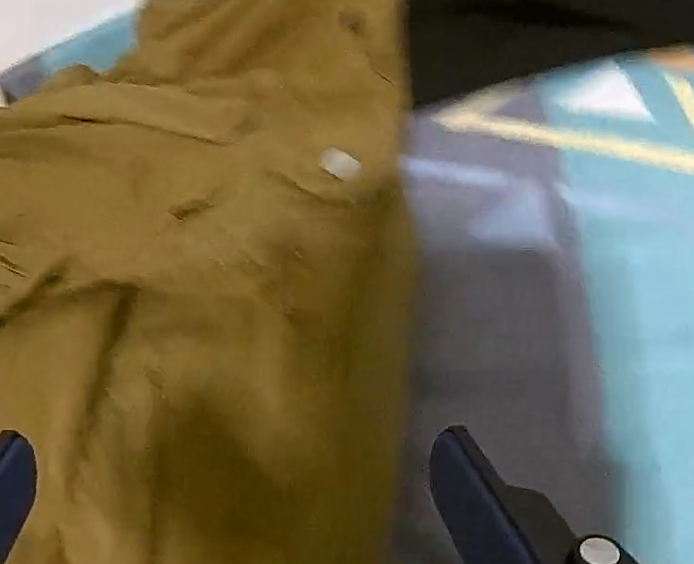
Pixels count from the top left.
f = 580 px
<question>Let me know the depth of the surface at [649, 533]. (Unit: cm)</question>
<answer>13.7 cm</answer>
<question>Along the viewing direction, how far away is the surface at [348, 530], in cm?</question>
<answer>16.2 cm</answer>
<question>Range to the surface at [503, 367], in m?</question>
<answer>0.192 m</answer>
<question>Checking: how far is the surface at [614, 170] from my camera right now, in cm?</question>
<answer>22.7 cm</answer>
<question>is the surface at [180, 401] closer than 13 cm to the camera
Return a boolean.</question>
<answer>false</answer>
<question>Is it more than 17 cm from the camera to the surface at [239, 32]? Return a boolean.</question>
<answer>true</answer>
